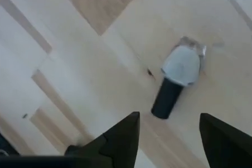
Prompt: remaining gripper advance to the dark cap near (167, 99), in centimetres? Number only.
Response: 2.6

